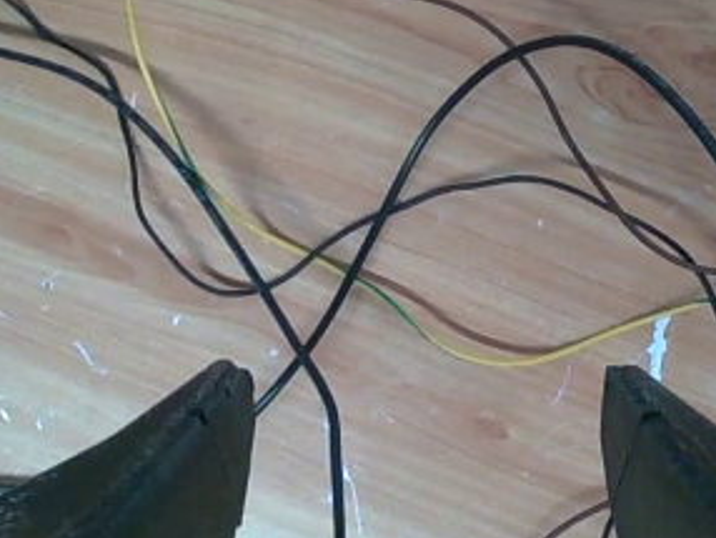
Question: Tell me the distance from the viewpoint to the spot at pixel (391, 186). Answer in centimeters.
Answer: 26.7

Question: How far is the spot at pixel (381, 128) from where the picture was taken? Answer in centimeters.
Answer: 26.8

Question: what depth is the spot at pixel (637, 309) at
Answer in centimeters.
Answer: 25.5

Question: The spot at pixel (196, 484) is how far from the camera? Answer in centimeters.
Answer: 11.8

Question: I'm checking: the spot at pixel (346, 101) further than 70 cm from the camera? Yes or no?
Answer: No.

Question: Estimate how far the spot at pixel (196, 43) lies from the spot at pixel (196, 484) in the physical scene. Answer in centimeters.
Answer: 18.4

